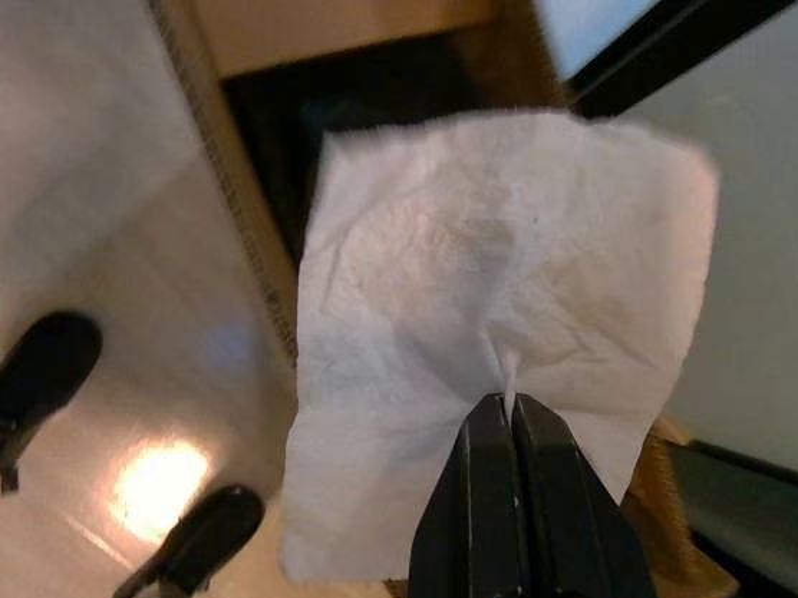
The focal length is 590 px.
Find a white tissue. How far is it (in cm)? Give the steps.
Position in the image: (488, 301)
Edges: (297, 336), (680, 366)
Size in pixels = √((680 − 297)² + (366 − 336)²) = 384 px
Actual size ≈ 7.9 cm
Distance = focal length × actual size ÷ size in pixels = 590 × 7.9 ÷ 384 = 12.1 cm
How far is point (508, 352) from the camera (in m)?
0.112
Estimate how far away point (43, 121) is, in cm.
56.8
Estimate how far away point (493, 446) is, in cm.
8.7
